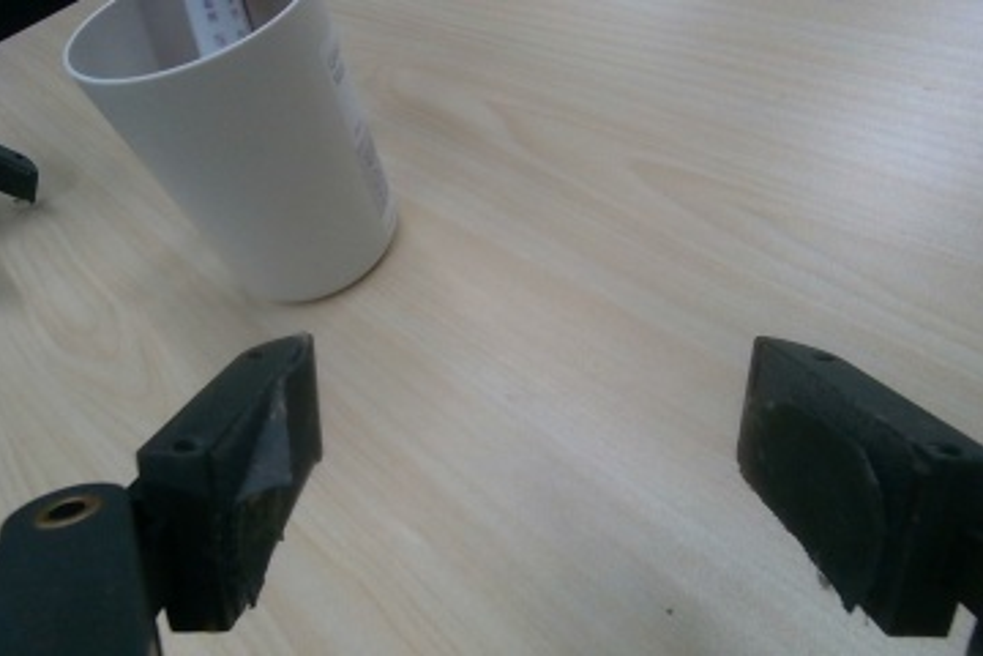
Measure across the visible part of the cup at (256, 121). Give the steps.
Actual span ≈ 6.8 cm
Endpoints: (171, 192), (339, 53)
Span in pixels = √((339 − 171)² + (192 − 53)²) = 218 px
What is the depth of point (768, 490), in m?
0.090
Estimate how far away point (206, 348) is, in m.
0.228
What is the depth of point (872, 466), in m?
0.070
